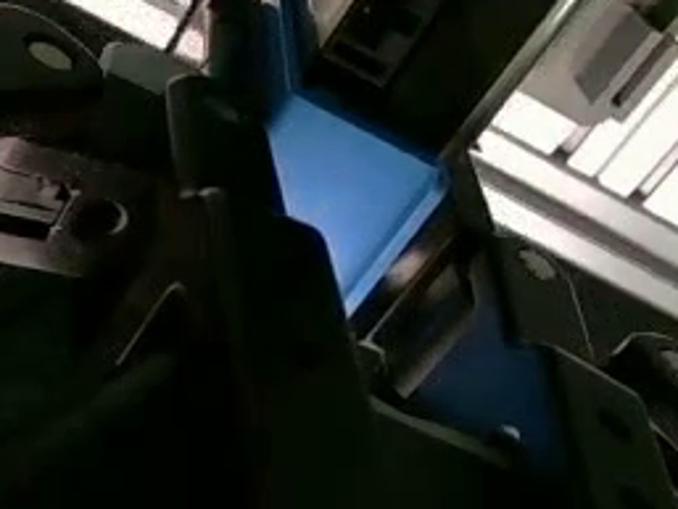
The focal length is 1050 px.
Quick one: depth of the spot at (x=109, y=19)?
about 38.5 centimeters

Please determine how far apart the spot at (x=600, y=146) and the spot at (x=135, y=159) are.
about 35.0 centimeters

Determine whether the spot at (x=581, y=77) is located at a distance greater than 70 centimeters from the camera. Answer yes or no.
no

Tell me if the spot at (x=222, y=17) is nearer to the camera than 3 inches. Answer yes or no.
no

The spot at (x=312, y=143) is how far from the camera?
about 12.5 centimeters

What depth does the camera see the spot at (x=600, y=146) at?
about 43.5 centimeters

